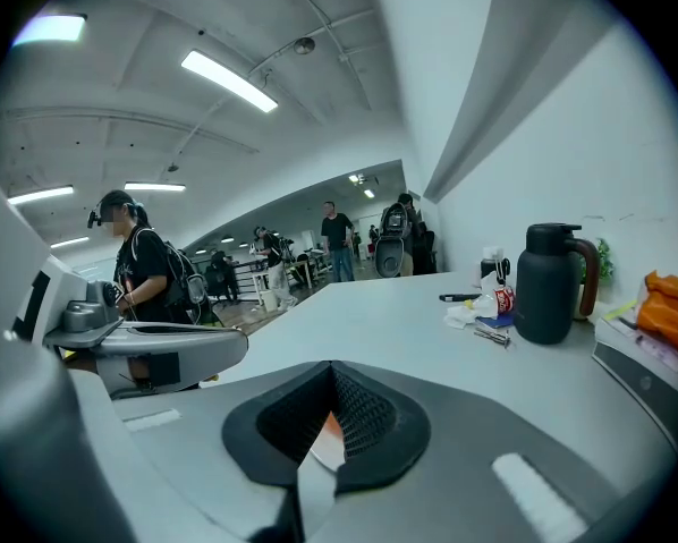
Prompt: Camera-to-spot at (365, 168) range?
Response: Roughly 7.9 feet.

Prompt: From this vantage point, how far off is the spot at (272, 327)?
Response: Roughly 1.8 feet.

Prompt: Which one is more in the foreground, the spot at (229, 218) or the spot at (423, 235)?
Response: The spot at (423, 235).

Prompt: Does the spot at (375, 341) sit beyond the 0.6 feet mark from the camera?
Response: Yes.

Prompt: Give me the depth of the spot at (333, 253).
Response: Roughly 9.8 feet.

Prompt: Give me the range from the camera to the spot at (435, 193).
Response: Roughly 6.2 feet.

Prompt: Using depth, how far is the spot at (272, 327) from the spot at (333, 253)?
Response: Roughly 8.2 feet.

